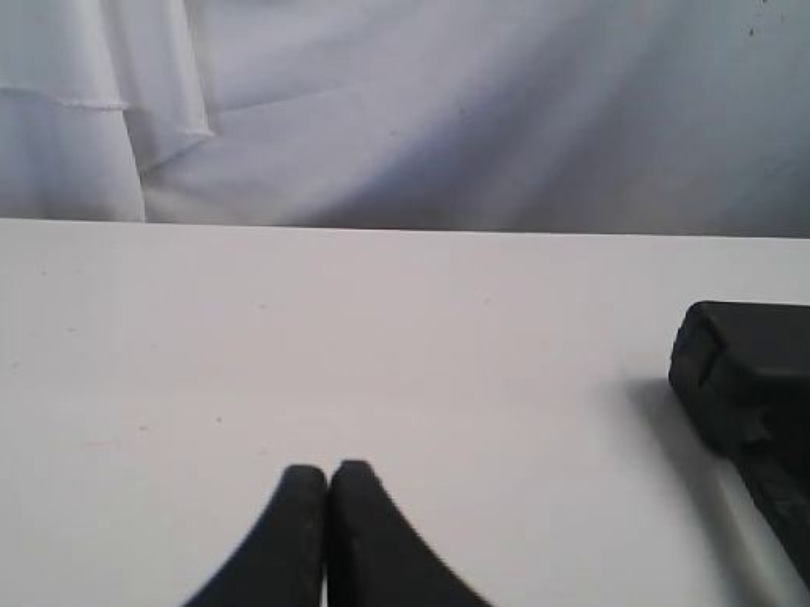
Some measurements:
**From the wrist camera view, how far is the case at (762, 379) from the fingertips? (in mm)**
344 millimetres

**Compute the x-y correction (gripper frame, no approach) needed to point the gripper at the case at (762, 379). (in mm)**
right: 217 millimetres and down: 81 millimetres

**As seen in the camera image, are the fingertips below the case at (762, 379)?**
yes

